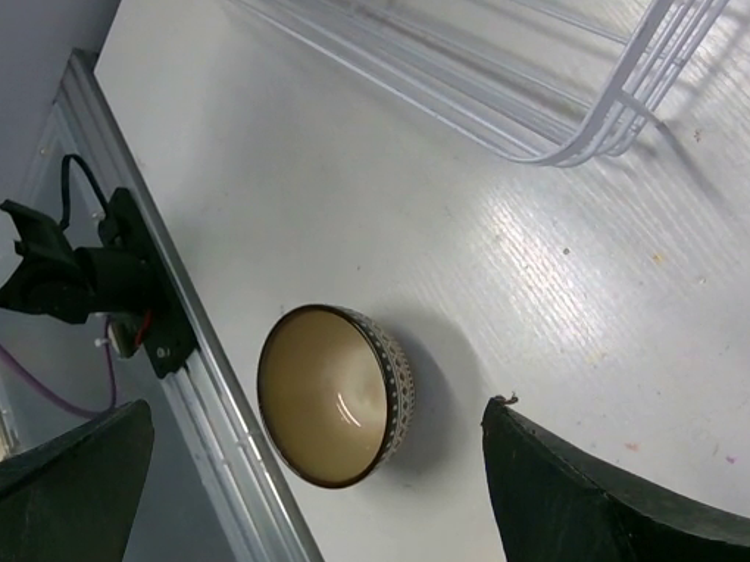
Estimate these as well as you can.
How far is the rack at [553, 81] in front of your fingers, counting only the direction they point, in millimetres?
~216 millimetres

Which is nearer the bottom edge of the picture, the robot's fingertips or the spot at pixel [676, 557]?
the spot at pixel [676, 557]

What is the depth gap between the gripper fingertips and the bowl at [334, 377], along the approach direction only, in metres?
~0.160 metres

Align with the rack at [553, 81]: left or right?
right

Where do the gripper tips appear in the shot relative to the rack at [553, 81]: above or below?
below

